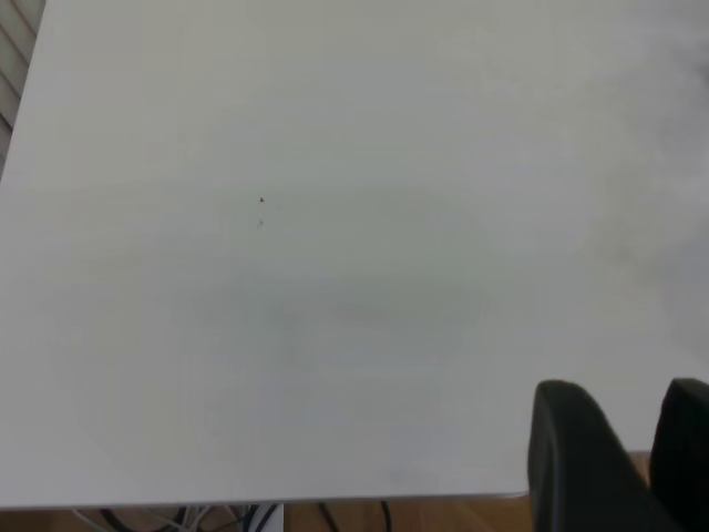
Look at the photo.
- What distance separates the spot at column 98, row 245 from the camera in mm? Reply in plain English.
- The estimated depth of the spot at column 98, row 245 from the camera is 546 mm.
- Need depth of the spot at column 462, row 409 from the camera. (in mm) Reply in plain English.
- The spot at column 462, row 409 has a depth from the camera of 482 mm.
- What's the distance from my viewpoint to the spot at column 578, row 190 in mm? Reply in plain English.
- The spot at column 578, row 190 is at a depth of 557 mm.
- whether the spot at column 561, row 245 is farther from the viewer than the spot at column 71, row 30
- No.
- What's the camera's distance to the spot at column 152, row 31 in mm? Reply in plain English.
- From the look of it, the spot at column 152, row 31 is 643 mm from the camera.
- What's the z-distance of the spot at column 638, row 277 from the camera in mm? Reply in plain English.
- Looking through the camera, the spot at column 638, row 277 is about 523 mm away.
